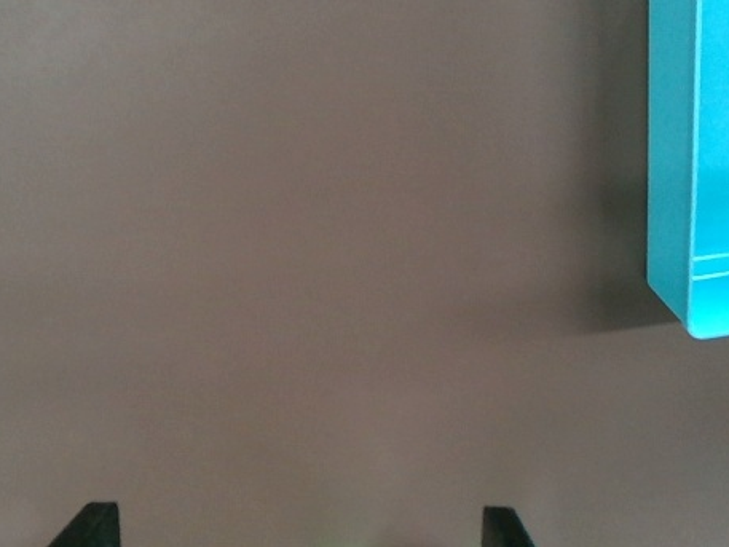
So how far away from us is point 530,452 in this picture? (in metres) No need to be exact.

0.67 m

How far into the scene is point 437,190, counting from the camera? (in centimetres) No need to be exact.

58 cm

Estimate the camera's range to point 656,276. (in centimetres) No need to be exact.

58 cm

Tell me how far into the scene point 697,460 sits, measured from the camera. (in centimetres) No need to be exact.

68 cm

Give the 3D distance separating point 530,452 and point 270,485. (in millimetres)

291 mm

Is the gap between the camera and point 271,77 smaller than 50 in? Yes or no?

Yes

